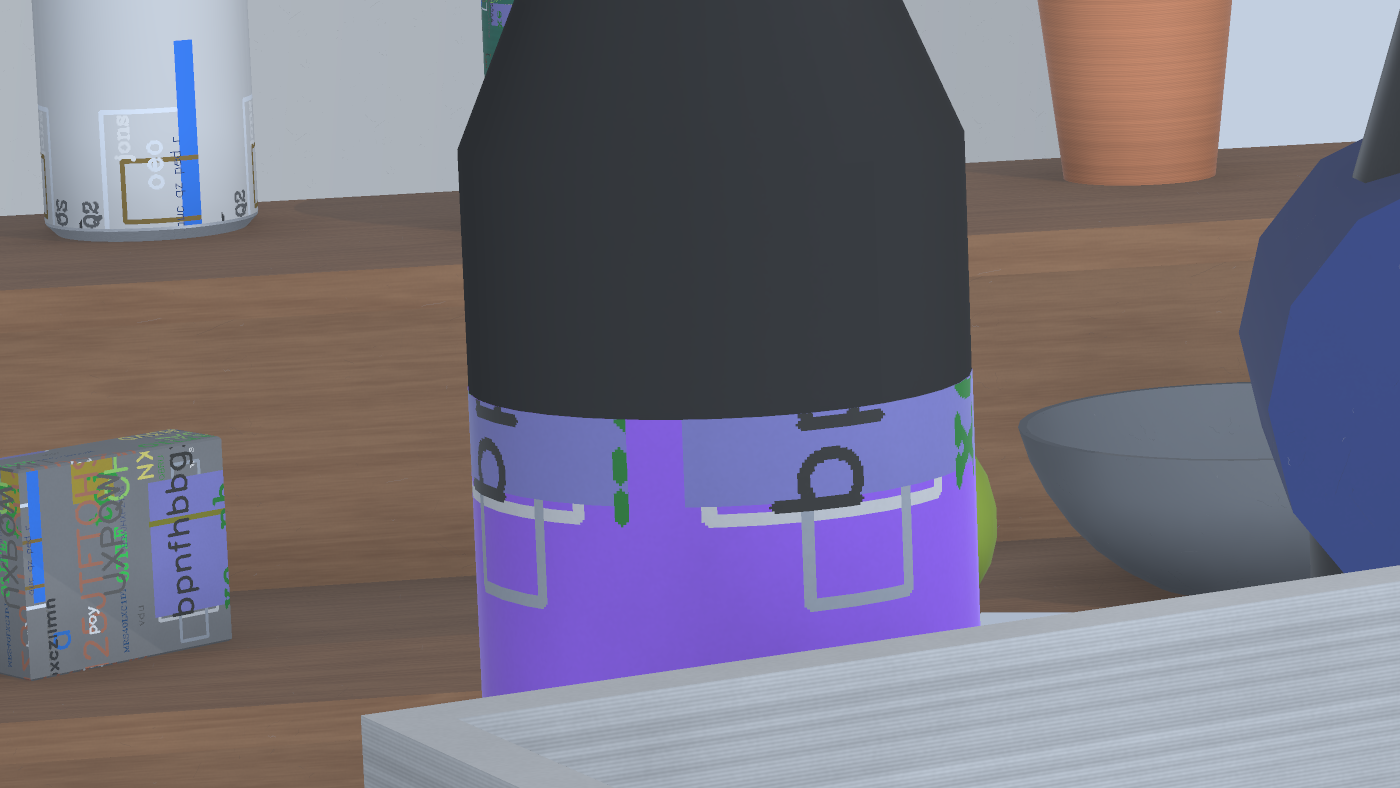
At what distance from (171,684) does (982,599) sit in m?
0.291

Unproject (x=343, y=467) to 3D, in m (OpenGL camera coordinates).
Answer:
(-0.130, -0.027, -1.887)

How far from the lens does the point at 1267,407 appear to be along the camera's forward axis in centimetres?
107.2

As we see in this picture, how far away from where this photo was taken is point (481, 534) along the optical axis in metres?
0.773

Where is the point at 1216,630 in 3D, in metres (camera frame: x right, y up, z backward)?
(0.074, -0.034, -0.746)

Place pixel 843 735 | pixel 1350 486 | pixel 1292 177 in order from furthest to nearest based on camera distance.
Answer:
pixel 1292 177 → pixel 1350 486 → pixel 843 735

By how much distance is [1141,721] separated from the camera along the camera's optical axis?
0.742m

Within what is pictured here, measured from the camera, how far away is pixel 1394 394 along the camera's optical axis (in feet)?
3.506

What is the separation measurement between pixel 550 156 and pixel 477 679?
986 millimetres

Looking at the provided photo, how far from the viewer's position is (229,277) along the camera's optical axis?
167.2cm

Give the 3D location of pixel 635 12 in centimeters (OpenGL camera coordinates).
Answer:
(-0.9, 5.5, -74.5)

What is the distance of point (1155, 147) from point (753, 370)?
3.567 ft

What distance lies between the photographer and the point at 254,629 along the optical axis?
181.8 centimetres

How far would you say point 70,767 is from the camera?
1.890m

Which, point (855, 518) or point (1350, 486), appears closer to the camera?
point (855, 518)

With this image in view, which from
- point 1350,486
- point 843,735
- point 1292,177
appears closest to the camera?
point 843,735

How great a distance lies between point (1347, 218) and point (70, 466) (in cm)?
75.8

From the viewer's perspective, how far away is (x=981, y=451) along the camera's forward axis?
6.298 ft

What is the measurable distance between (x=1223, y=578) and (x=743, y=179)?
1.067 meters

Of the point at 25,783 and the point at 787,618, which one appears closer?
the point at 787,618

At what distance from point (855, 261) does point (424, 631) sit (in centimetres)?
106.9

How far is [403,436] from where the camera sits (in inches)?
74.35
